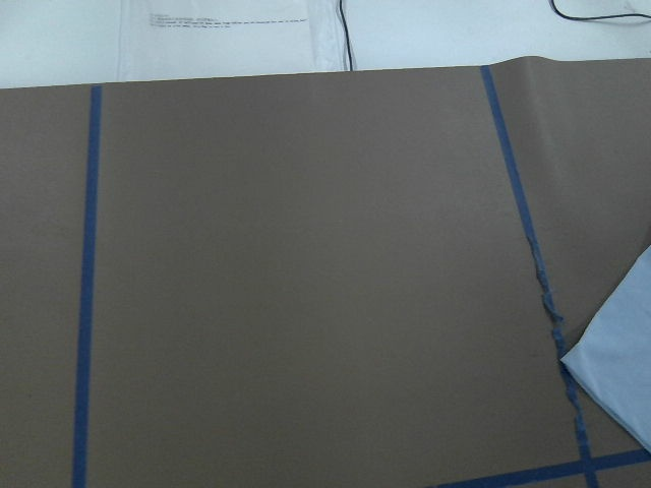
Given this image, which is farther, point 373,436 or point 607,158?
point 607,158

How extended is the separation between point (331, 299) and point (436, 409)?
12.5 centimetres

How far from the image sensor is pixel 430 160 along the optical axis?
0.466 metres

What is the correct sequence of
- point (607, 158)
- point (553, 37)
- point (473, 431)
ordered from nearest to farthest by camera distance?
1. point (473, 431)
2. point (607, 158)
3. point (553, 37)

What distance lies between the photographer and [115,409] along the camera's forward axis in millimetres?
362

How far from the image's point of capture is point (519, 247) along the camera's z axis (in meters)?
0.446

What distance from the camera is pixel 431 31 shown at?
1.834 feet

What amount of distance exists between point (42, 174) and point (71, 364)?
170mm

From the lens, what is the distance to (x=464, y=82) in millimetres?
501

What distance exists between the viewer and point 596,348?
16.62 inches

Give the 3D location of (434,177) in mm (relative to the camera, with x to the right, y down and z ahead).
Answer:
(106, -68, 460)

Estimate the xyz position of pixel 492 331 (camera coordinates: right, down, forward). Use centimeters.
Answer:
(14.7, 7.5, 41.7)

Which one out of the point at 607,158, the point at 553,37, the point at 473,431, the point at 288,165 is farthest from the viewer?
the point at 553,37

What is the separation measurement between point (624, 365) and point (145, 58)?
54.9 centimetres

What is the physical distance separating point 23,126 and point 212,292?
0.764ft

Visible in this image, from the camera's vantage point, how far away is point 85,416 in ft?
1.176

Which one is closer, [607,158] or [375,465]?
[375,465]

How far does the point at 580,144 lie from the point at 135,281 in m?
0.455

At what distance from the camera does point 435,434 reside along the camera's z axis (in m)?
0.383

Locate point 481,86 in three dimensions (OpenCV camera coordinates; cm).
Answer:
(16.5, -17.0, 50.2)

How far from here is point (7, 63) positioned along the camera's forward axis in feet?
1.548

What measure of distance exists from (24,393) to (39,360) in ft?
0.085
